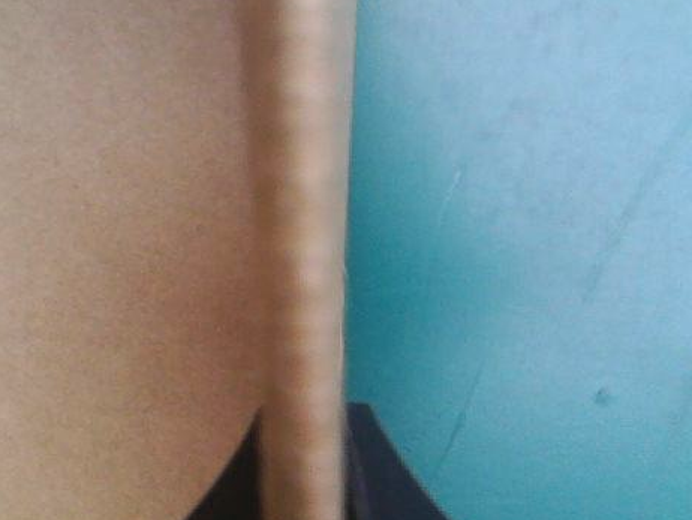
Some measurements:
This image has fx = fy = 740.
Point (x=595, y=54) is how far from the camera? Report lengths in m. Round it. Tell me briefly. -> The range from the camera to point (x=595, y=54) is 0.17 m.
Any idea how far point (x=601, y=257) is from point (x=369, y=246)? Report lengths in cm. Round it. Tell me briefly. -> The segment joining point (x=601, y=257) and point (x=369, y=246) has a length of 6 cm.
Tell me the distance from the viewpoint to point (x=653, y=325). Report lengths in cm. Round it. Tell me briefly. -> In camera coordinates, point (x=653, y=325) has a depth of 19 cm.
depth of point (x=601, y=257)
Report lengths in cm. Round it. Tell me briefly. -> From where the picture was taken, point (x=601, y=257) is about 19 cm away.
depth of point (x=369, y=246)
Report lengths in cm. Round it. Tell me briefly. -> Point (x=369, y=246) is at a depth of 19 cm.
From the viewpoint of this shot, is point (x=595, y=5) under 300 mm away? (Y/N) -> Y
